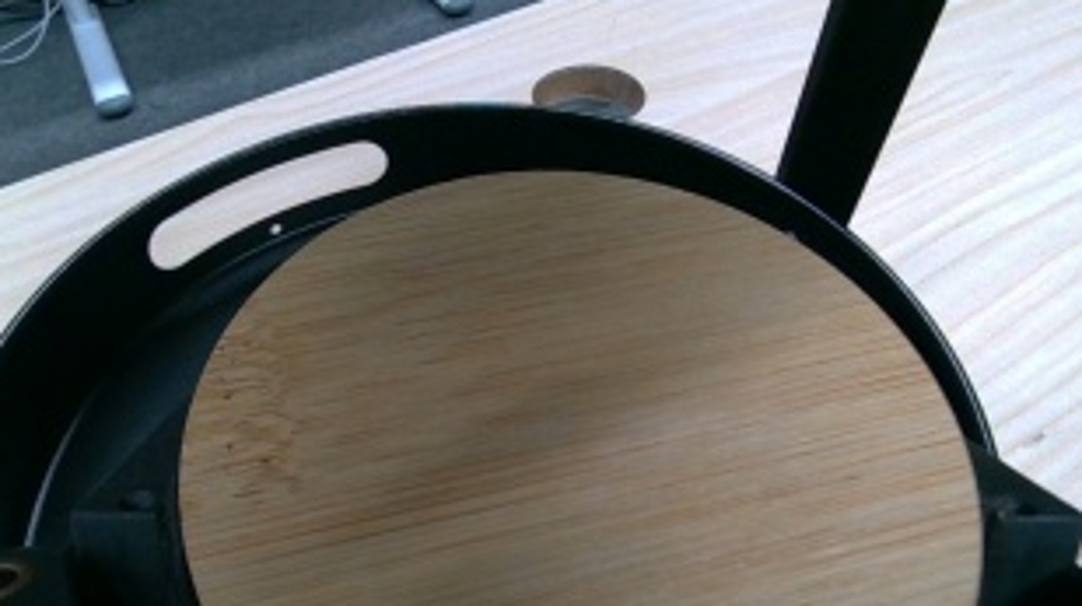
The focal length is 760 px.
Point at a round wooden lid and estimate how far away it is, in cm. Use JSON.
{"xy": [579, 495], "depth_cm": 7.0}
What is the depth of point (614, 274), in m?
0.083
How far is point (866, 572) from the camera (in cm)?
6.7
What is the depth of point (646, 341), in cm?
7.9
